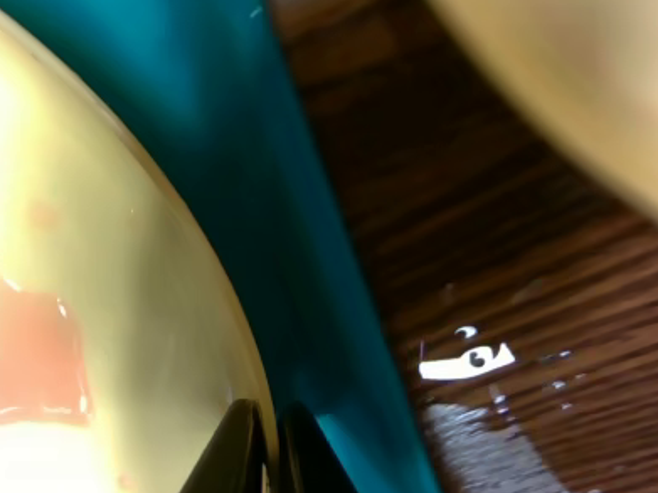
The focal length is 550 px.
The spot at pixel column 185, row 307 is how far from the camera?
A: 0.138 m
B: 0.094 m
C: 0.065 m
B
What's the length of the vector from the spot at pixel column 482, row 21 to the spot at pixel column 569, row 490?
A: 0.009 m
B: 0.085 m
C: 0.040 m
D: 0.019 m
B
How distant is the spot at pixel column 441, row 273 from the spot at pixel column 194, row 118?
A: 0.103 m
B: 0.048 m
B
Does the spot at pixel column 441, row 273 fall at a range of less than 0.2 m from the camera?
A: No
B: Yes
B
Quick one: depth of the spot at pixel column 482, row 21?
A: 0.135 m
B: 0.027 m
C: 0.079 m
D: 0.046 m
C
